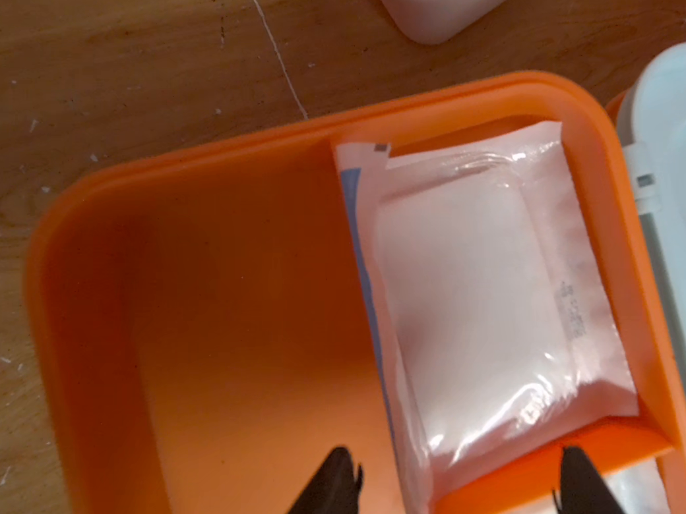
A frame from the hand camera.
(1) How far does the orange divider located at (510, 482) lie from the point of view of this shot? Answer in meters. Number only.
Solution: 0.128
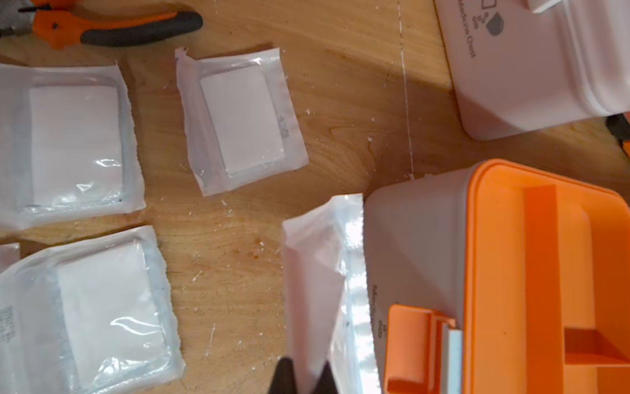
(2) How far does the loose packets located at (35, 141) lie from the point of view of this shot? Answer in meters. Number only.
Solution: 0.234
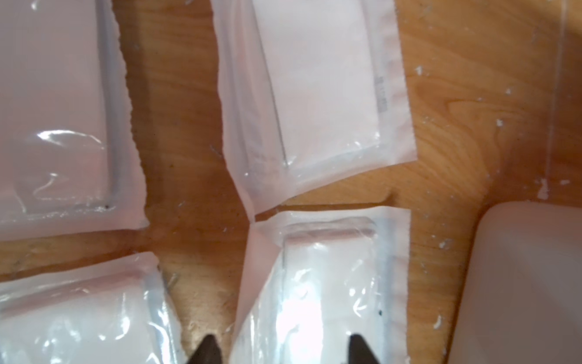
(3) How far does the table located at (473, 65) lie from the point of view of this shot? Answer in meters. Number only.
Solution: 0.169
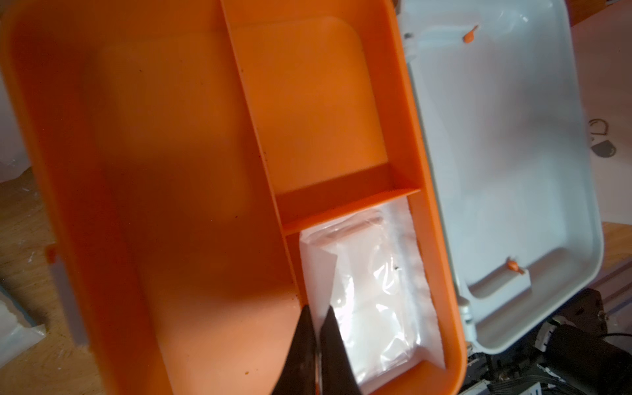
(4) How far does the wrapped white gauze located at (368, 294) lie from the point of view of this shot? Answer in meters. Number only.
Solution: 0.130
